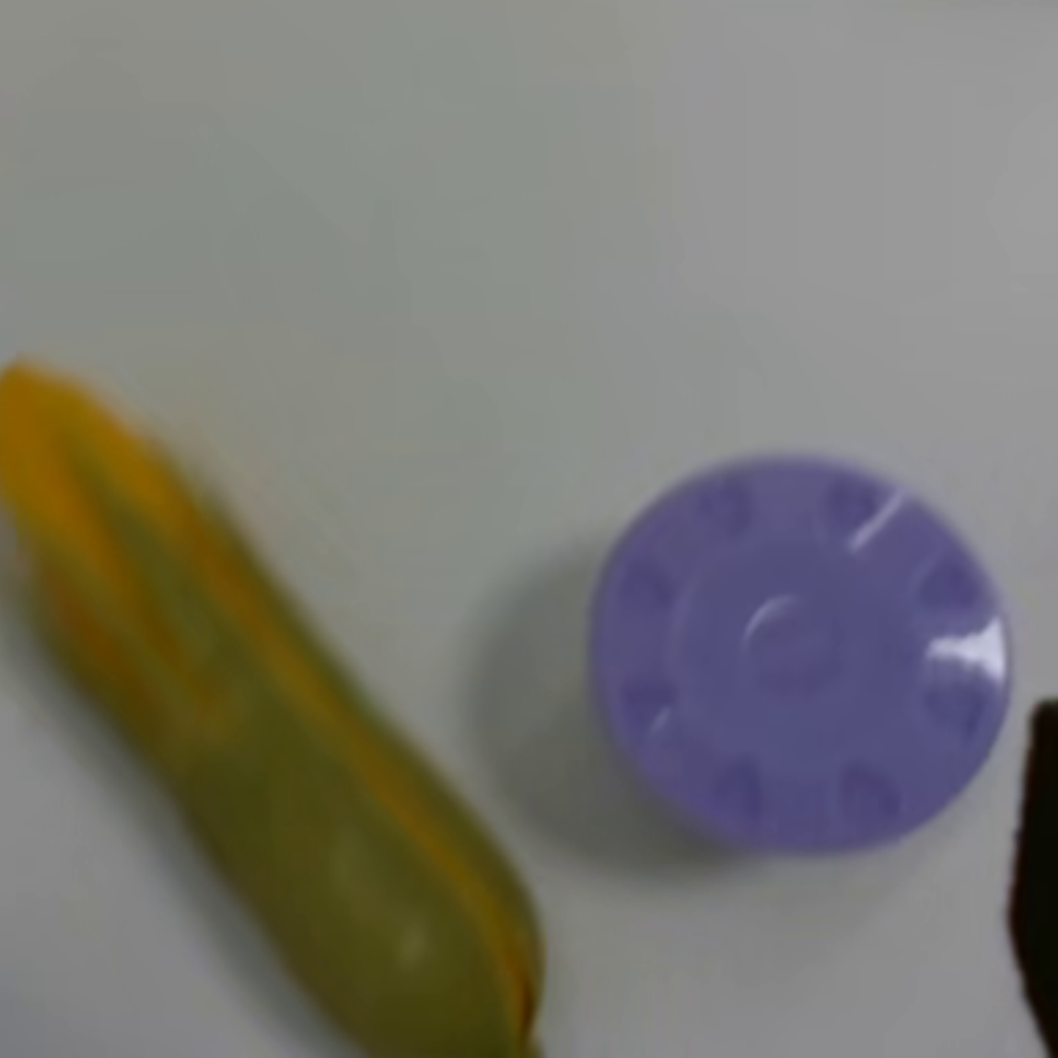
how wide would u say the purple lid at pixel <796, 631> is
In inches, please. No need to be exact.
I'd estimate 3 inches.
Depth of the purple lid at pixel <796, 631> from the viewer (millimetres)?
About 284 millimetres.
